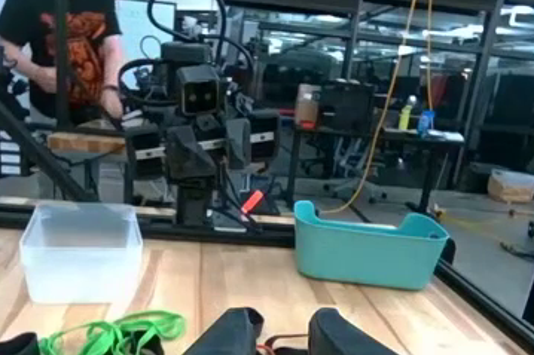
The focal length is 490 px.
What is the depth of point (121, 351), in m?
0.42
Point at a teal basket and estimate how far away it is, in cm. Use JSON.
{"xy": [354, 253], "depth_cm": 62.5}
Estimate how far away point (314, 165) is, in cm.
485.6
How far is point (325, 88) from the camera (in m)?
3.70
